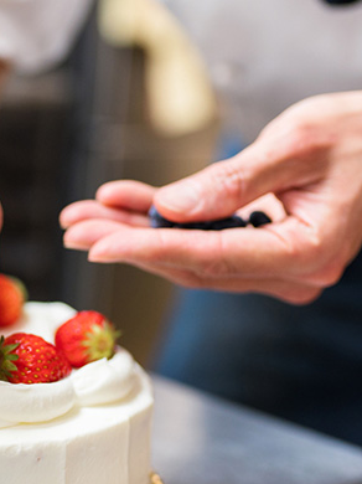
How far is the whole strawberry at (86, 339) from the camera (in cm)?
56.3
